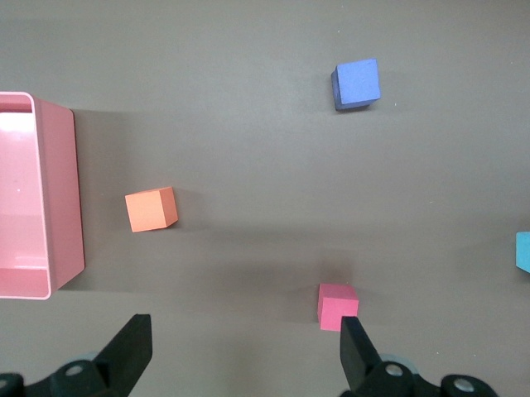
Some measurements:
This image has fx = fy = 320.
**Width of the block at pixel x=151, y=208 please.
[A] 16.8cm
[B] 7.9cm**
B

**Work out how far the pink bin is from the camera's viewpoint.
[A] 51.5cm
[B] 32.2cm**
A

